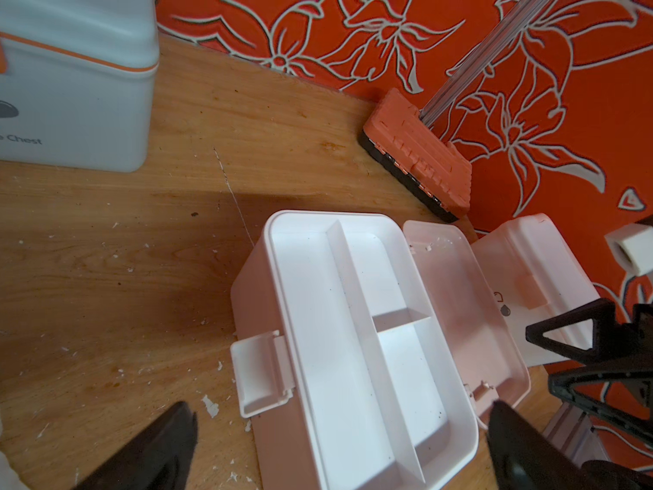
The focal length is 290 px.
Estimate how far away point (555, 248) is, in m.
0.472
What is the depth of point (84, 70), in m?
0.211
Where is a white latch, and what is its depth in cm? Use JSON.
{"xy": [261, 364], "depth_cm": 19.8}
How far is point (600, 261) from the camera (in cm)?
57.7
